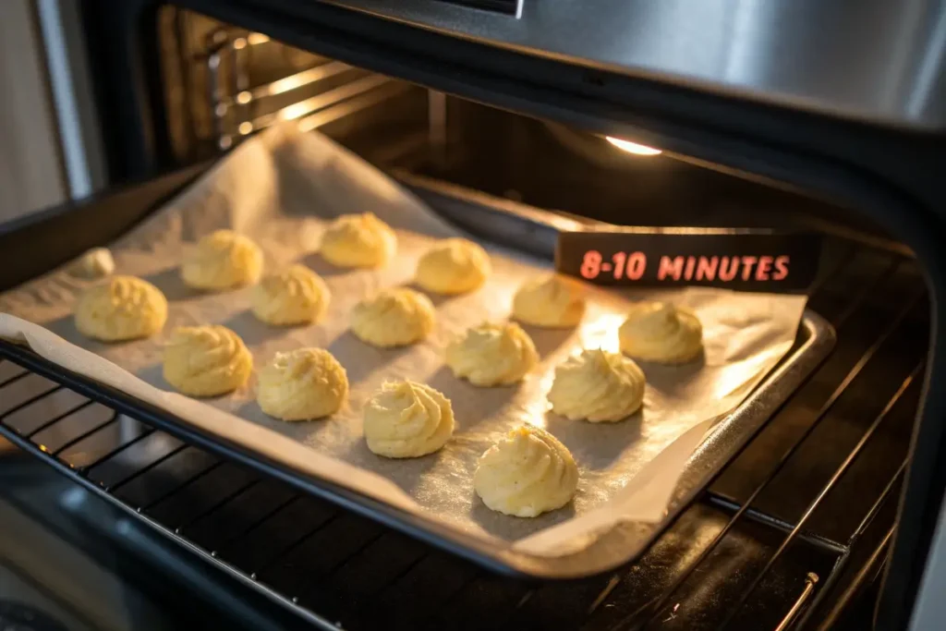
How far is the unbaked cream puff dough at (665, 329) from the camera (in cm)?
54.5
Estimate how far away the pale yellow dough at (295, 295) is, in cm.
58.4
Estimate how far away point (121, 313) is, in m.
0.56
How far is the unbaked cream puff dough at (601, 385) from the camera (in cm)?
51.2
